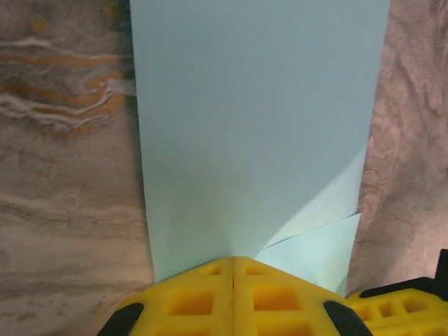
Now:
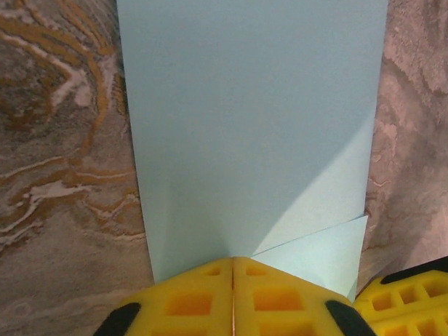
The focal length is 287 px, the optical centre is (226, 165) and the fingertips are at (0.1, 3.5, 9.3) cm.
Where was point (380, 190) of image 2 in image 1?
[380, 186]
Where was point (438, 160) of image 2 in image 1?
[427, 175]
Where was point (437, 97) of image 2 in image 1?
[433, 116]
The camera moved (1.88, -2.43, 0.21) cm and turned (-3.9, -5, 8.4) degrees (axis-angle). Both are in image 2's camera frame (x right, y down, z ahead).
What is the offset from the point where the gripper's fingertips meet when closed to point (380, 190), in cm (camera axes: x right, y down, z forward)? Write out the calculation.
Same point in image 1: (380, 186)
Lens distortion: small
With the camera's turn undone = (380, 186) rotated by (3.9, 5, -8.4) degrees = (414, 141)
Disparity in y = 141 - 190 = -49 px
Pixels from centre = 141 - 165 = -24 px
Depth = (focal length · move down - pixels from centre · move ahead) / disparity = (287 · (-2.43) - (-24) · 0.21) / (-49) = (-697.41 - (-5.04)) / (-49) = -692.37 / (-49) = 14.1 cm
Right of the camera = (x - centre x) · depth / focal length = (380 - 226) · 14.1 / 287 = 7.6 cm
Down from the camera = (y - centre y) · depth / focal length = (190 - 165) · 14.1 / 287 = 1.2 cm
From the fingertips = (right, down, depth) - fingertips = (7.6, 1.2, 14.1) - (0.1, 3.5, 9.3) = (7.5, -2.3, 4.8) cm
Between the fingers? no
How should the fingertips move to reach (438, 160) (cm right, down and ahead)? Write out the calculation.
Same point in image 1: (427, 175)
Lens distortion: small
With the camera's turn undone = (427, 175) rotated by (3.9, 5, -8.4) degrees = (465, 122)
Disparity in y = 122 - 160 = -38 px
Pixels from centre = 122 - 165 = -43 px
Depth = (focal length · move down - pixels from centre · move ahead) / disparity = (287 · (-2.43) - (-43) · 0.21) / (-38) = (-697.41 - (-9.03)) / (-38) = -688.38 / (-38) = 18.1 cm
Right of the camera ≈ 13.6 cm
Down from the camera ≈ -0.3 cm
From the fingertips = (right, down, depth) - fingertips = (13.6, -0.3, 18.1) - (0.1, 3.5, 9.3) = (13.5, -3.8, 8.8) cm
Between the fingers? no
